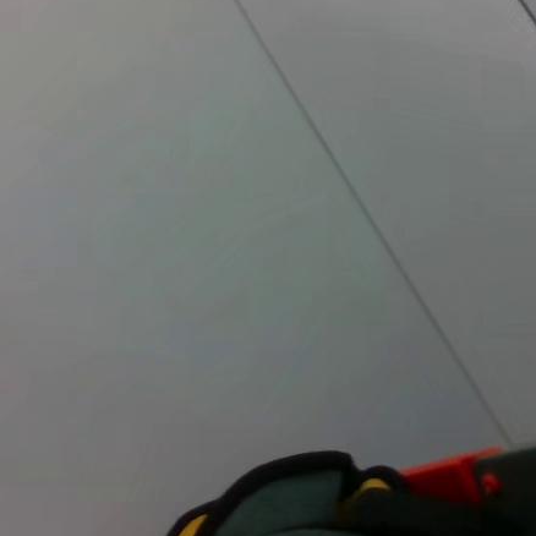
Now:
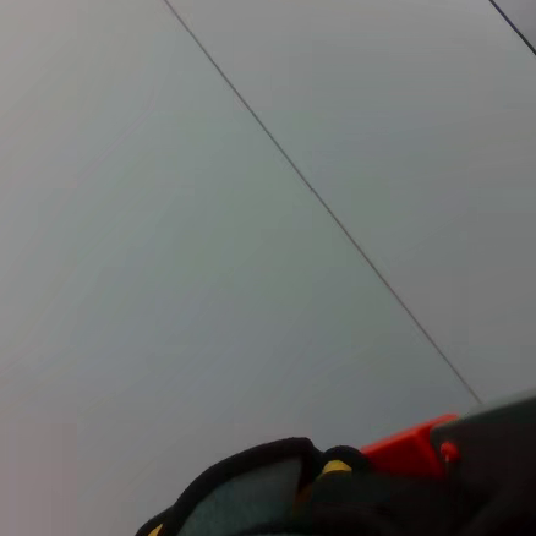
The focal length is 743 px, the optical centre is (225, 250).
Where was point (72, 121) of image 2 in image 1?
[163, 144]
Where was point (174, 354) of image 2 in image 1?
[232, 373]
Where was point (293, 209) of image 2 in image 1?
[360, 250]
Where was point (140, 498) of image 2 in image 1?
[184, 507]
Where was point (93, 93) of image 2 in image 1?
[185, 120]
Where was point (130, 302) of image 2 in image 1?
[196, 319]
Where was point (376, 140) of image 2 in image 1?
[447, 193]
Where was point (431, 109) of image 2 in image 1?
[504, 171]
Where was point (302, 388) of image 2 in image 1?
[351, 422]
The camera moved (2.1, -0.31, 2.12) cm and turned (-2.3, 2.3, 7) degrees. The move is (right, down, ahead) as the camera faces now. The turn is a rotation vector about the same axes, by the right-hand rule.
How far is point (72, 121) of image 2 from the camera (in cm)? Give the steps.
Match in image 1: (163, 144)
Lens distortion: small
Without the rotation = (163, 144) rotated by (2.3, -2.3, -7) degrees = (118, 123)
Shift in x = 118 - 72 = 46 px
Pixels from centre = 118 - 225 = -107 px
Depth = (focal length × move right - pixels from centre × move ahead) / shift = (743 × 2.1 - (-107) × 2.12) / 46 = (1560.3 - (-226.84)) / 46 = 1787.14 / 46 = 38.9 cm
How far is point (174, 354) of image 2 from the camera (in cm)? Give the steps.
Match in image 1: (232, 373)
Lens distortion: small
Without the rotation = (232, 373) rotated by (2.3, -2.3, -7) degrees = (215, 343)
Shift in x = 215 - 174 = 41 px
Pixels from centre = 215 - 225 = -10 px
Depth = (focal length × move right - pixels from centre × move ahead) / shift = (743 × 2.1 - (-10) × 2.12) / 41 = (1560.3 - (-21.2)) / 41 = 1581.5 / 41 = 38.6 cm
